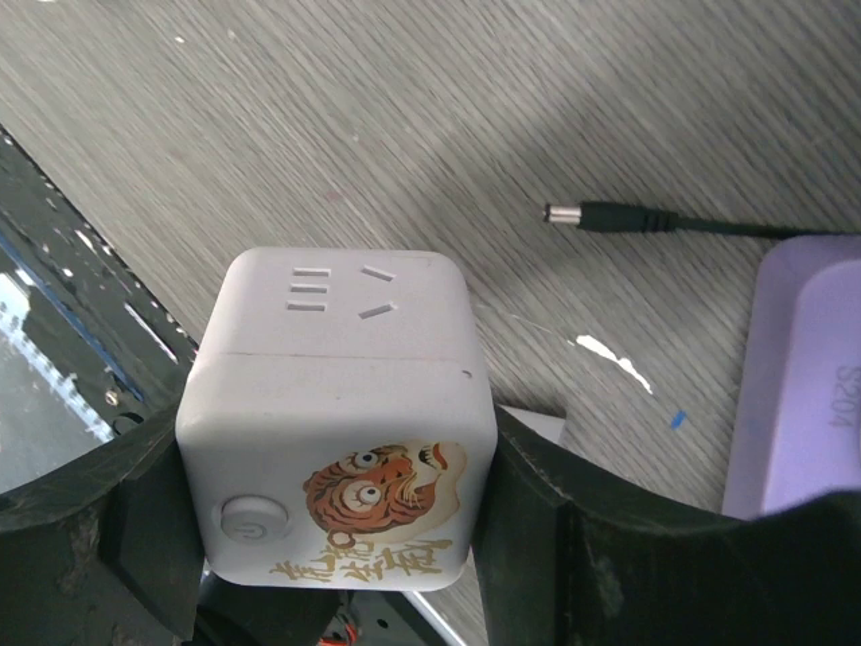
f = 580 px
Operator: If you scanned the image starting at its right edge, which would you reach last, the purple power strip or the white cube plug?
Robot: the white cube plug
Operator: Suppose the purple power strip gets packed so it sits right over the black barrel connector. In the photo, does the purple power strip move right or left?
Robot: left
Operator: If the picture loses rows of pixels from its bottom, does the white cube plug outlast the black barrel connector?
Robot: no
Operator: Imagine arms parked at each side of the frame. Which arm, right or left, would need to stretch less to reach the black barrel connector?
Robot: right
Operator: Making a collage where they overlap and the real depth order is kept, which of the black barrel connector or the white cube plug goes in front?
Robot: the white cube plug
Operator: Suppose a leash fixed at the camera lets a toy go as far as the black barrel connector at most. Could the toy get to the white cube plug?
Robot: yes
